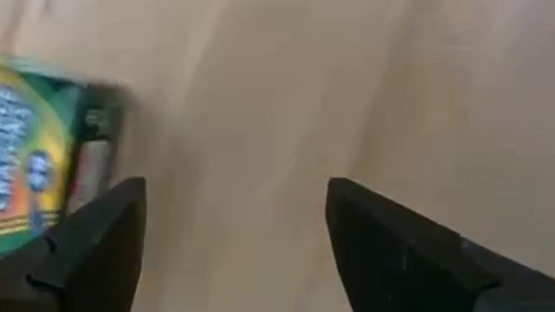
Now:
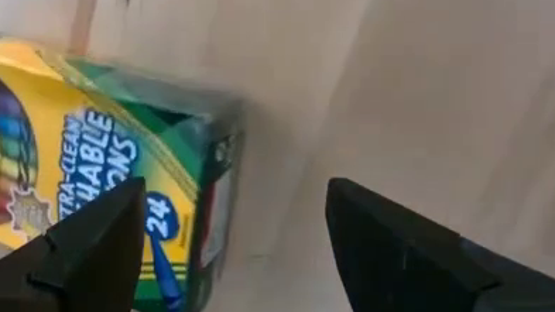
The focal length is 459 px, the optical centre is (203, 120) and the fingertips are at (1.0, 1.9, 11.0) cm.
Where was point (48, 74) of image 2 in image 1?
out of view
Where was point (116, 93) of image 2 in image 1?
[19, 68]
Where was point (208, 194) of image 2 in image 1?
[81, 151]
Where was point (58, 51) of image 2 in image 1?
out of view
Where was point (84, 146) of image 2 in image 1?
out of view
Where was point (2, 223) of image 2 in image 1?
out of view
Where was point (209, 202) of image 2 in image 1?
[82, 157]
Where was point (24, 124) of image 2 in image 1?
out of view
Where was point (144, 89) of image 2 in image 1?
[44, 67]
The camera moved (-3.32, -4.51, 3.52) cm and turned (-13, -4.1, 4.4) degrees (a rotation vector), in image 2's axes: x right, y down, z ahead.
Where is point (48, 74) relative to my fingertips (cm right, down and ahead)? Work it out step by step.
In image 1: out of view, so can't triangulate
Depth ≈ 13.7 cm
Right of the camera = (x - centre x) × depth / focal length = (48 - 203) × 13.7 / 459 = -4.6 cm
Down from the camera = (y - centre y) × depth / focal length = (74 - 120) × 13.7 / 459 = -1.4 cm
Offset = (right, down, depth) - fingertips = (-4.6, -1.4, 13.7) - (1.0, 1.9, 11.0) = (-5.6, -3.3, 2.7) cm
Between the fingers? no
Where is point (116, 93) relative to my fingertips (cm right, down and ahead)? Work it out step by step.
In image 1: (19, 68)
Lens distortion: small
With the camera's turn undone = (19, 68) rotated by (13, 4.1, -4.4) degrees = (41, -25)
Disparity in y = -25 - 93 = -118 px
Pixels from centre = -25 - 120 = -145 px
Depth = (focal length × move down - pixels from centre × move ahead) / disparity = (459 × (-4.51) - (-145) × 3.52) / (-118) = (-2070.09 - (-510.4)) / (-118) = -1559.69 / (-118) = 13.2 cm
Right of the camera = (x - centre x) × depth / focal length = (116 - 203) × 13.2 / 459 = -2.5 cm
Down from the camera = (y - centre y) × depth / focal length = (93 - 120) × 13.2 / 459 = -0.8 cm
Offset = (right, down, depth) - fingertips = (-2.5, -0.8, 13.2) - (1.0, 1.9, 11.0) = (-3.5, -2.7, 2.2) cm
Between the fingers? no
